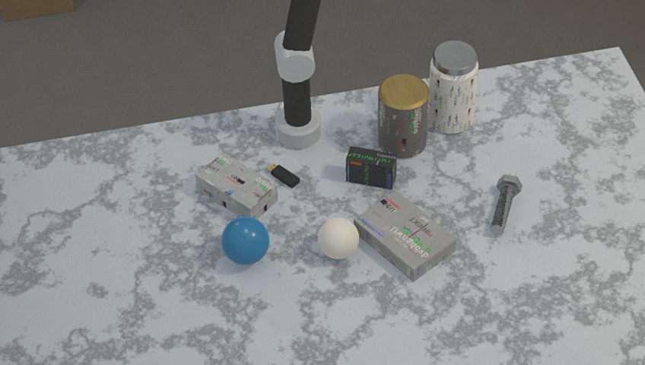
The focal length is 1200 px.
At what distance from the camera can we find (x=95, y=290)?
1.643 metres

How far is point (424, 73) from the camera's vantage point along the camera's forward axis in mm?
3146

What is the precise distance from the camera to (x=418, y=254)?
1.634 m

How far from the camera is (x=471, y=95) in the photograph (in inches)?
69.82

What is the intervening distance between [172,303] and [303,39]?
40.4 cm

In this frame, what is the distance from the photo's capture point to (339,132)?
183.1cm

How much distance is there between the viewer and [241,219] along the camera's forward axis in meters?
1.637

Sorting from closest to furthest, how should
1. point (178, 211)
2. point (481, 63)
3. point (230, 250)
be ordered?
point (230, 250) → point (178, 211) → point (481, 63)

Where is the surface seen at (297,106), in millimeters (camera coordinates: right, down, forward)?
(-36, -111, 1762)

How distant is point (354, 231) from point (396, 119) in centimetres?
19.0

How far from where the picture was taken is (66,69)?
3.191 m

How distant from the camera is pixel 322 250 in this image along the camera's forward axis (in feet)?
5.417

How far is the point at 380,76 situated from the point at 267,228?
1492 millimetres

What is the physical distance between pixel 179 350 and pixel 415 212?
38.0 cm

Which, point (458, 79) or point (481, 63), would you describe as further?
point (481, 63)

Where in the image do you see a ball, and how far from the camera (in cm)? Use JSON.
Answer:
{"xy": [245, 240], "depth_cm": 161.8}

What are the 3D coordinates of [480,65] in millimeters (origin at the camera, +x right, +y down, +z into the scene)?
(414, -309, 3162)

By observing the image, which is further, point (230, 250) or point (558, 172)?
point (558, 172)

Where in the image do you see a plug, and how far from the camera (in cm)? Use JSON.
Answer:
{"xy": [284, 176], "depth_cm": 176.1}
